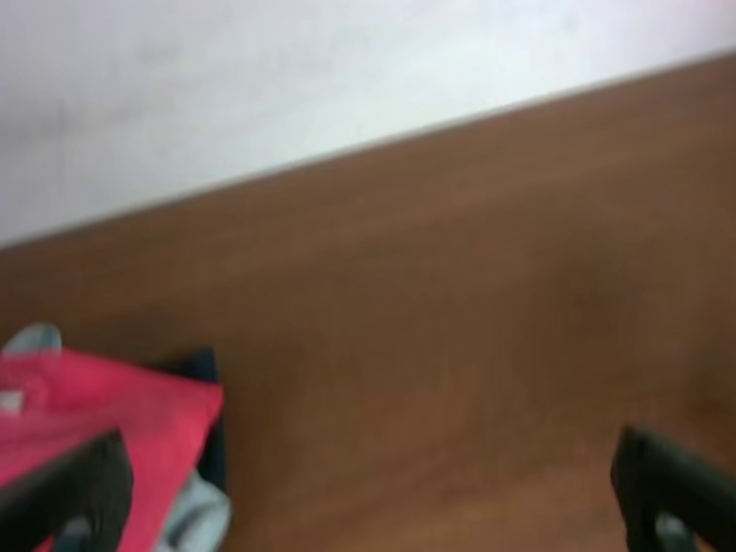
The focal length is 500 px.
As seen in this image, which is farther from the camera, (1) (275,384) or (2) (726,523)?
(1) (275,384)

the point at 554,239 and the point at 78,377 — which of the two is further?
the point at 554,239

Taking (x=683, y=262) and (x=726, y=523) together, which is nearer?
(x=726, y=523)

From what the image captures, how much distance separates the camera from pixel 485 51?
1.860ft

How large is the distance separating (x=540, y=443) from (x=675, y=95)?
19.53 inches

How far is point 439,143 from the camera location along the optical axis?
61.1cm

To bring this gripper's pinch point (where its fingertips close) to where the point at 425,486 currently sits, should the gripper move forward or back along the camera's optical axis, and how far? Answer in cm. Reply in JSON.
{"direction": "forward", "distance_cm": 27.9}

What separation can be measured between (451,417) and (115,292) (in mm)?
367

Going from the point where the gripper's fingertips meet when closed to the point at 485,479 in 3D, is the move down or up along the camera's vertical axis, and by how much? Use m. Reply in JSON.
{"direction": "down", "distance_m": 0.119}

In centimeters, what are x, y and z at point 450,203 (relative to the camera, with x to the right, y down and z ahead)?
(9.0, -8.0, 54.8)

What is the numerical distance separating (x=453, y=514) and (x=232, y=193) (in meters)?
0.42

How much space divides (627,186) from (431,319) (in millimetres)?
273

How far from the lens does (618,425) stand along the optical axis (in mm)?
384

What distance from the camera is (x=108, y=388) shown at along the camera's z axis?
1.186ft

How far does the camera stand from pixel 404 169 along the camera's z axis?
0.59m

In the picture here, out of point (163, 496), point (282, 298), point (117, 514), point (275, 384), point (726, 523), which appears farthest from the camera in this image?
point (282, 298)

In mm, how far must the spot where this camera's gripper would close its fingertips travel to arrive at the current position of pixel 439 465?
313

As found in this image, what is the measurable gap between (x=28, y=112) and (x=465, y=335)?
1.555ft

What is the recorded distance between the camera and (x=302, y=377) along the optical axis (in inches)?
17.34

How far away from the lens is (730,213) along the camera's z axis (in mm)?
496

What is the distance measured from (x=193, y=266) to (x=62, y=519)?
19.00 inches

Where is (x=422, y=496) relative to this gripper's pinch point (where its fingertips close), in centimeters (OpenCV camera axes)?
(4.0, 13.1, 27.5)

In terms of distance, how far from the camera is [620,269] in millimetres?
472

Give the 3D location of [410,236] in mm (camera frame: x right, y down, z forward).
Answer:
(44, -41, 525)

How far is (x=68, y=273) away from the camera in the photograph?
54.8cm

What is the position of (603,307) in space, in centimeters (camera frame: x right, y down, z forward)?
(21.4, 2.9, 44.8)

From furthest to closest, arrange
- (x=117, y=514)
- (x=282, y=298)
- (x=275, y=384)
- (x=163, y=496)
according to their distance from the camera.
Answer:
(x=282, y=298) → (x=275, y=384) → (x=163, y=496) → (x=117, y=514)
